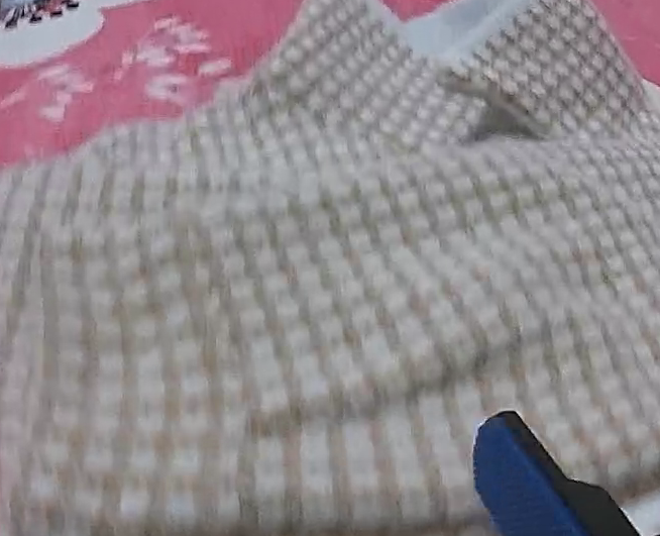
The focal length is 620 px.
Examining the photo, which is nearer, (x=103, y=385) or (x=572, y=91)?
(x=103, y=385)

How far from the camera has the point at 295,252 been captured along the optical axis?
21.8cm

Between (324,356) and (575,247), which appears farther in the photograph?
(575,247)

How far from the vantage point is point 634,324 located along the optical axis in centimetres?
21.8

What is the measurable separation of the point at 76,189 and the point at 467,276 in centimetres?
15.3

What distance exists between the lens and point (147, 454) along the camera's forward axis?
0.541 feet

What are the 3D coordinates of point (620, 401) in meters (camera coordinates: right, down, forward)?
(0.099, 0.044, 0.189)

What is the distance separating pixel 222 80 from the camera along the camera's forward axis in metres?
0.362

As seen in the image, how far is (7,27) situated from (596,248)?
42.4 cm

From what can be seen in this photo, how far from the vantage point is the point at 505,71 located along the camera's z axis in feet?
1.085

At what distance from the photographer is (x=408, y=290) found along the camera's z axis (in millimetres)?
212

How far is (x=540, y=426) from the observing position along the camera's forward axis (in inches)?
7.28

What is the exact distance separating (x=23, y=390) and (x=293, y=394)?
8.3cm

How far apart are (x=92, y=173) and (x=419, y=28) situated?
0.758 ft

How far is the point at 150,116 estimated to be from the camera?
33.3 centimetres

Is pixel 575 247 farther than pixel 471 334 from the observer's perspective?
Yes

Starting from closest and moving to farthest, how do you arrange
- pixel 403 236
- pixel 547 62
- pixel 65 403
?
pixel 65 403, pixel 403 236, pixel 547 62

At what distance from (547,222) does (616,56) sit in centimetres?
17.0

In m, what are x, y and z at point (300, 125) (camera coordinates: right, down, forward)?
(-0.013, -0.068, 0.293)

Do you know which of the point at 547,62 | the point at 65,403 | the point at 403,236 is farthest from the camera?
the point at 547,62

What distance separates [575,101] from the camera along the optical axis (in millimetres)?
333

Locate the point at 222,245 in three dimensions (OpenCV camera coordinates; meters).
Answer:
(-0.037, -0.008, 0.212)

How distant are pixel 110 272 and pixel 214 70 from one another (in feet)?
0.697
